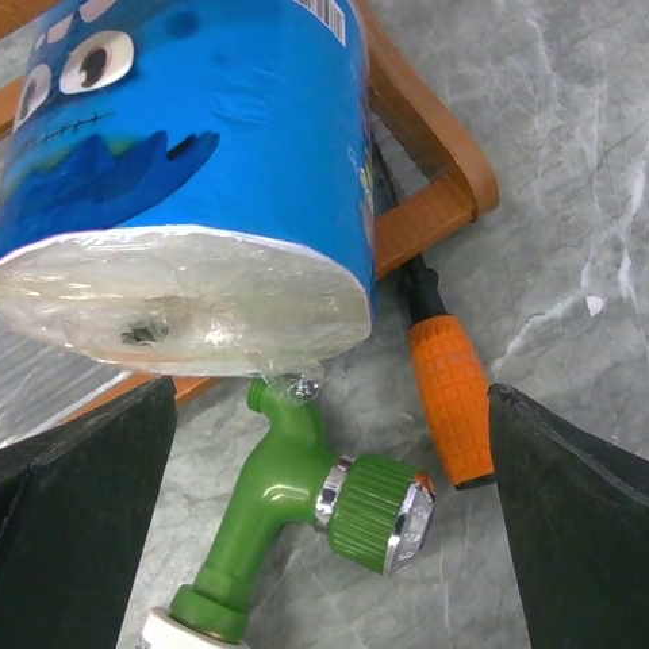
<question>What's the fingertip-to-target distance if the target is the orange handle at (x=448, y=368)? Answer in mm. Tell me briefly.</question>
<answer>Around 79 mm to the orange handle at (x=448, y=368).</answer>
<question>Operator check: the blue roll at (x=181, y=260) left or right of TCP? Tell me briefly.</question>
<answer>From what I can see, left.</answer>
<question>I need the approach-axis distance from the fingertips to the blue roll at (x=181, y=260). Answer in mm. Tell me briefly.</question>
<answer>The blue roll at (x=181, y=260) is 13 mm ahead.</answer>
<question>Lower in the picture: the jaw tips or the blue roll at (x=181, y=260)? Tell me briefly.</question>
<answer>In the picture, the jaw tips appear lower than the blue roll at (x=181, y=260).</answer>
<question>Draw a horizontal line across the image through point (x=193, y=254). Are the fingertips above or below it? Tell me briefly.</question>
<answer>The fingertips appear below point (x=193, y=254) in the image.</answer>
